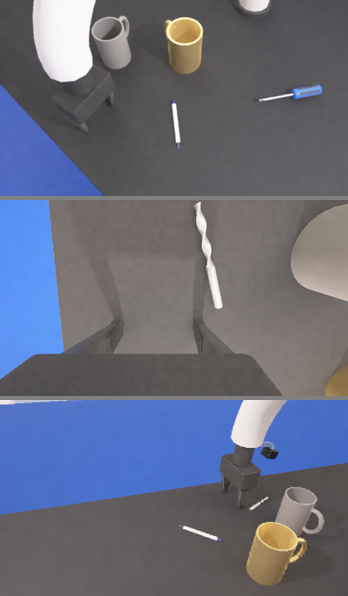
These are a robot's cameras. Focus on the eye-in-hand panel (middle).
| point (2,278) camera depth (m) | 1.113 |
| camera range to point (47,292) (m) | 1.144 |
| point (35,306) observed depth (m) | 1.182 |
| farther target (point (95,319), point (34,331)) | point (34,331) |
